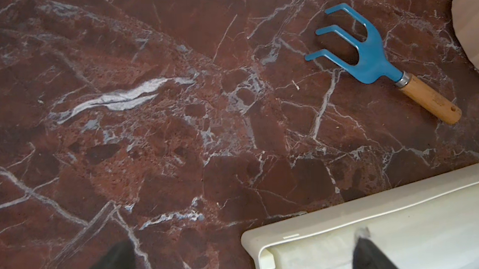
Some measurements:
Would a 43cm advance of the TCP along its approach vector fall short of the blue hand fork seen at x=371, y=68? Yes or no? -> no
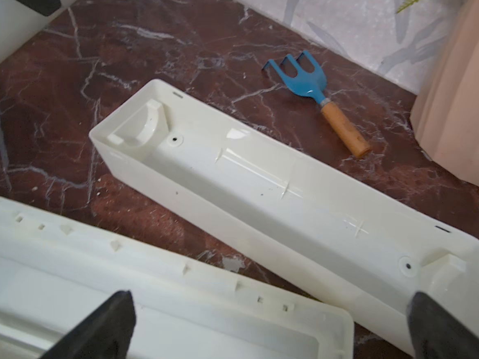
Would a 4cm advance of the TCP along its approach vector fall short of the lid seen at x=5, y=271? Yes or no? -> yes
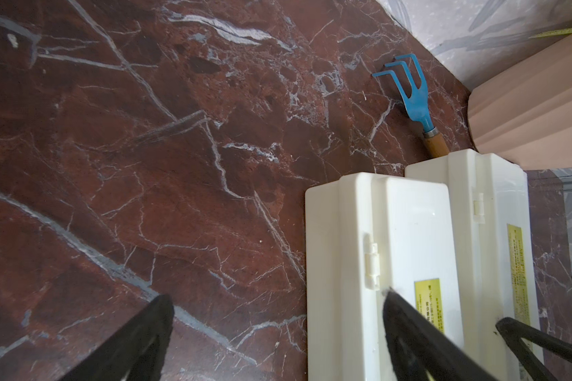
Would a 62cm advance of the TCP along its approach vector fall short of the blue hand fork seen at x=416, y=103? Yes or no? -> no
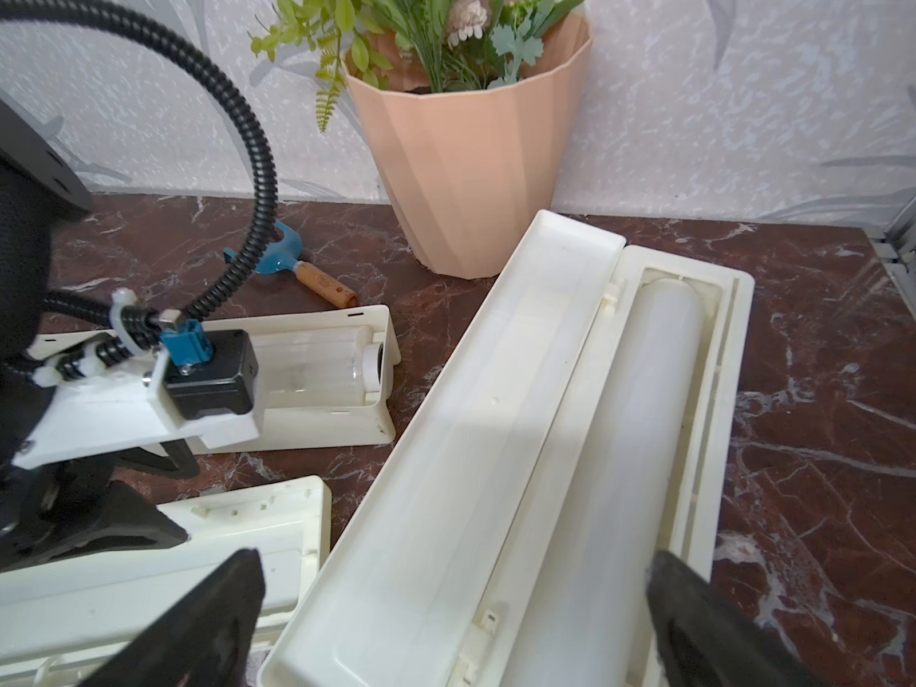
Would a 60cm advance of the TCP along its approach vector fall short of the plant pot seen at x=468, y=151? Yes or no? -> no
